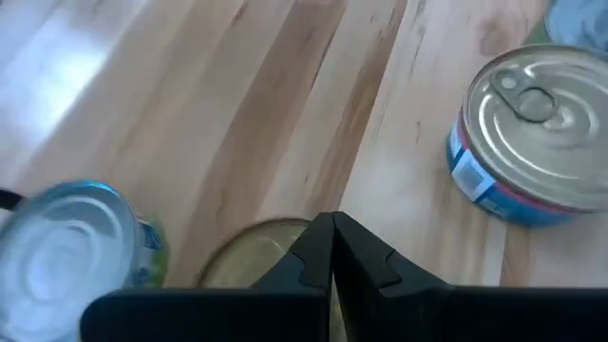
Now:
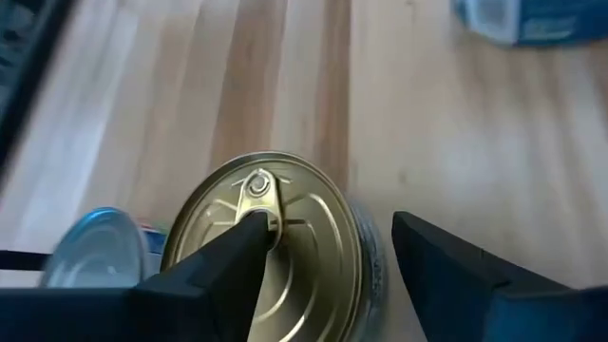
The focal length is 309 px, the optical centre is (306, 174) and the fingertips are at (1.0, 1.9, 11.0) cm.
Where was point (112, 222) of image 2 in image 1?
[104, 200]
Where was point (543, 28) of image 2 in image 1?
[492, 206]
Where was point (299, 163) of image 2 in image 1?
[297, 224]
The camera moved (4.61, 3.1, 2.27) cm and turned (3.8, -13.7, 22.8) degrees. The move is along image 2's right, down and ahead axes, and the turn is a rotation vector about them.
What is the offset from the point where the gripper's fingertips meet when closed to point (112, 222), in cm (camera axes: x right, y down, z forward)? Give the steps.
In image 1: (104, 200)
Lens distortion: small
Without the rotation = (104, 200) rotated by (-3.8, 13.7, -22.8) degrees = (219, 272)
Parallax in x = 219 - 112 = 107 px
Pixels from centre = 219 - 306 = -87 px
Depth = (focal length * move right - pixels from centre * move ahead) / parallax = (309 * 4.61 - (-87) * 2.27) / 107 = (1424.49 - (-197.49)) / 107 = 1621.98 / 107 = 15.2 cm
Right of the camera = (x - centre x) * depth / focal length = (112 - 306) * 15.2 / 309 = -9.5 cm
Down from the camera = (y - centre y) * depth / focal length = (222 - 174) * 15.2 / 309 = 2.4 cm
From the fingertips = (right, down, depth) - fingertips = (-9.5, 2.4, 15.2) - (1.0, 1.9, 11.0) = (-10.5, 0.5, 4.2) cm
If I closed now, would that point be between the fingertips? no
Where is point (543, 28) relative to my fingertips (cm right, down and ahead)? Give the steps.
In image 1: (492, 206)
Lens distortion: small
Without the rotation = (492, 206) rotated by (-3.8, 13.7, -22.8) degrees = (612, 128)
Parallax in y = 128 - 28 = 100 px
Pixels from centre = 128 - 174 = -46 px
Depth = (focal length * move down - pixels from centre * move ahead) / parallax = (309 * 3.1 - (-46) * 2.27) / 100 = (957.9 - (-104.42)) / 100 = 1062.32 / 100 = 10.6 cm
Right of the camera: about 8.3 cm
Down from the camera: about -5.1 cm
From the fingertips = (right, down, depth) - fingertips = (8.3, -5.1, 10.6) - (1.0, 1.9, 11.0) = (7.3, -7.0, -0.4) cm
If I closed now, would that point be between the fingertips? no
